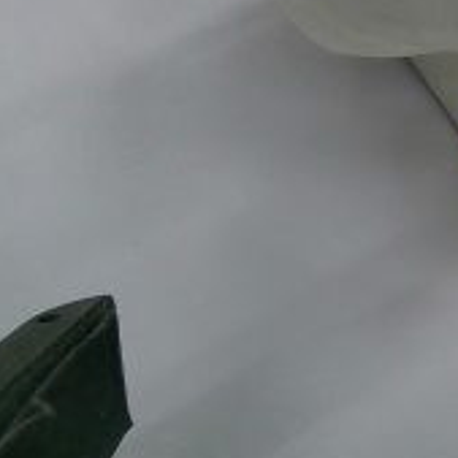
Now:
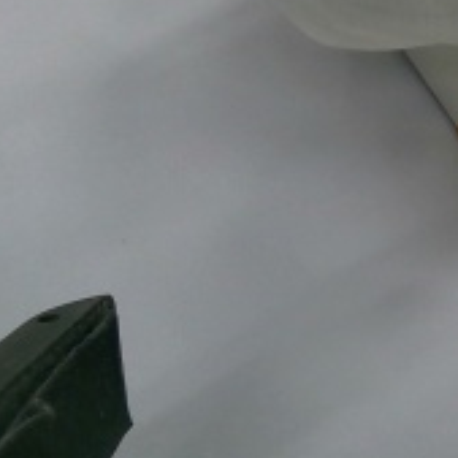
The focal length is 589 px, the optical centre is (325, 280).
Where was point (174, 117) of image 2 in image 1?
[183, 122]
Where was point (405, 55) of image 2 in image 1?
[410, 62]
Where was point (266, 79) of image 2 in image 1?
[274, 85]
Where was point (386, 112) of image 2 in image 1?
[391, 117]
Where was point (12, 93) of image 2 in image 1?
[24, 97]
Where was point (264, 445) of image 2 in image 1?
[272, 444]
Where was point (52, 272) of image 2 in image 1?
[64, 273]
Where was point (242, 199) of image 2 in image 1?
[250, 202]
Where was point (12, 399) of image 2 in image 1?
on the gripper
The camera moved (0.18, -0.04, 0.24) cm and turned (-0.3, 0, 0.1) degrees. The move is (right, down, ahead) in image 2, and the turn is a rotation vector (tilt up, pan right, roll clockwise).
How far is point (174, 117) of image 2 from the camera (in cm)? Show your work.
In image 1: (183, 122)
Lens distortion: small
With the camera's turn undone = (183, 122) rotated by (0.3, 0, -0.1) degrees = (183, 119)
Disparity in x = 183 - 174 = 9 px, too small to triangulate
Depth ≈ 16.6 cm
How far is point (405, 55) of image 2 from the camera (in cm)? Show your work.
In image 1: (410, 62)
Lens distortion: small
With the camera's turn undone = (410, 62) rotated by (0.3, 0, -0.1) degrees = (410, 58)
Disparity in x = 410 - 405 = 5 px, too small to triangulate
Depth ≈ 18.9 cm
